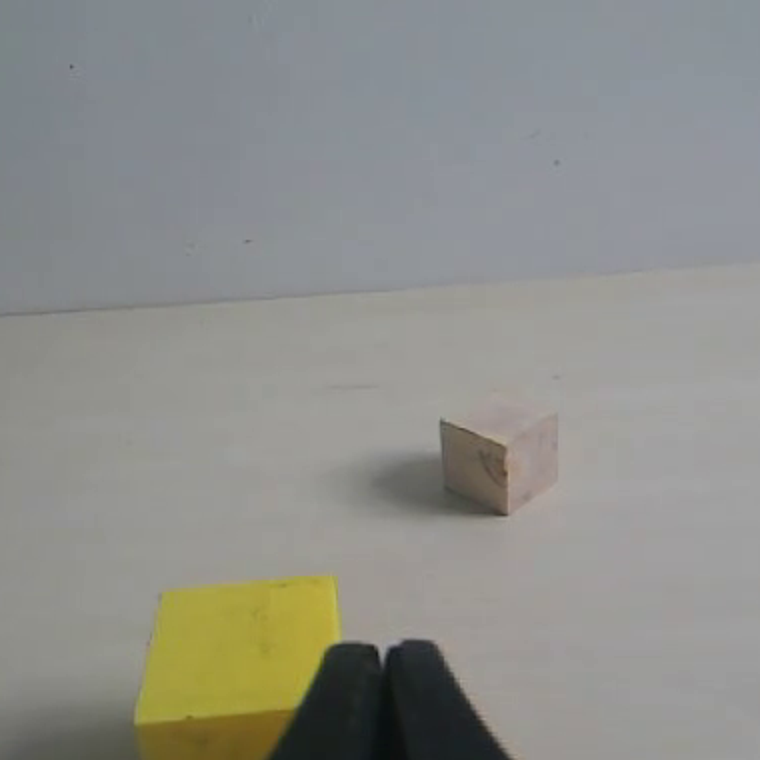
width (the smaller pale wood cube at (497, 449)): 2 inches
the yellow cube at (239, 649) or the smaller pale wood cube at (497, 449) nearer camera: the yellow cube
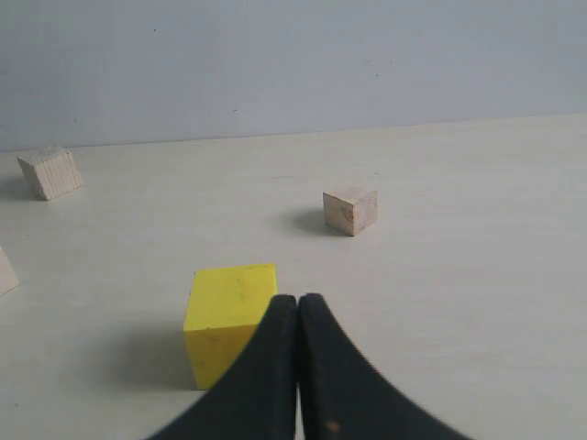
the smaller pale wood cube at (349, 205) or the yellow cube at (231, 297) nearer camera: the yellow cube
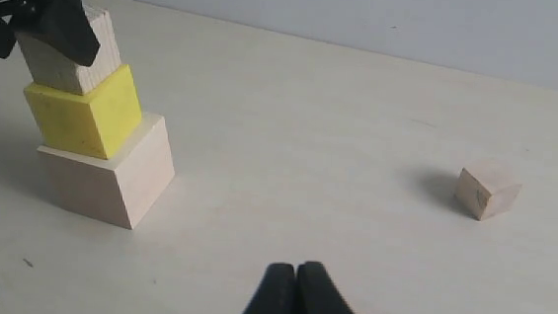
the smaller pale wood cube at (487, 190) or the yellow cube at (90, 123) nearer camera: the yellow cube
